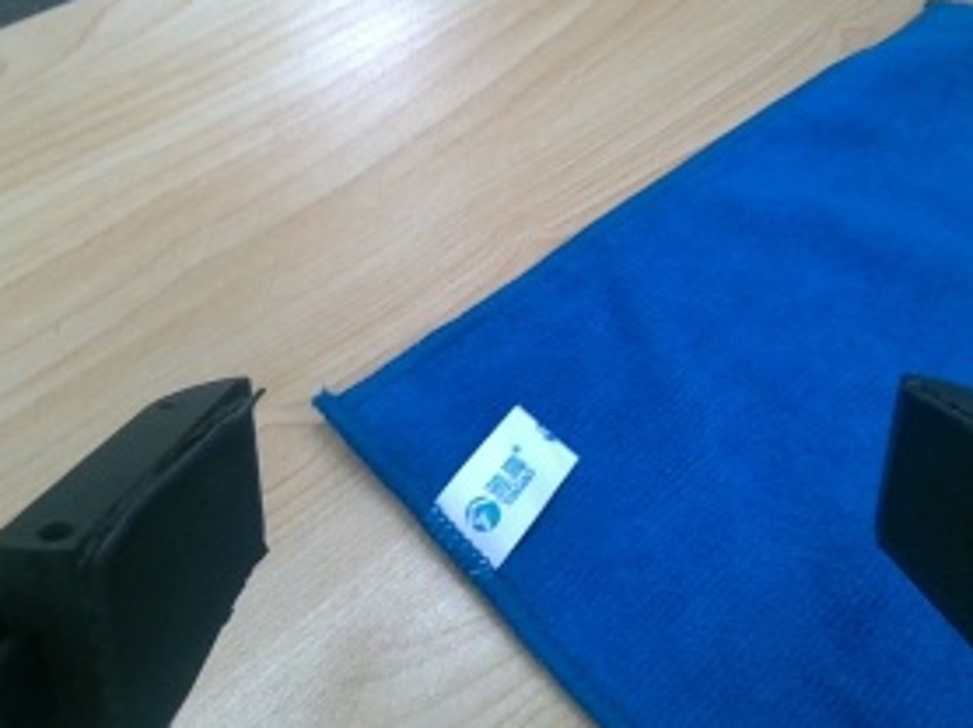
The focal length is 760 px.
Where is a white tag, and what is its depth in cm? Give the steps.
Position in the image: (498, 491)
Edge pixels: (465, 534), (548, 435)
Apparent size = sqrt((548 - 465)^2 + (534 - 435)^2) = 129 px
Physical size ≈ 3.3 cm
Distance from the camera = focal length * physical size / apparent size = 760 * 3.3 / 129 = 19.4 cm
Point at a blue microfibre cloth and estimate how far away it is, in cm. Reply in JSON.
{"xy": [953, 222], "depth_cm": 24.0}
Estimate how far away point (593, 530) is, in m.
0.181
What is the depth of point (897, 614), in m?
0.176
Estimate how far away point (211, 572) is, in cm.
8.1
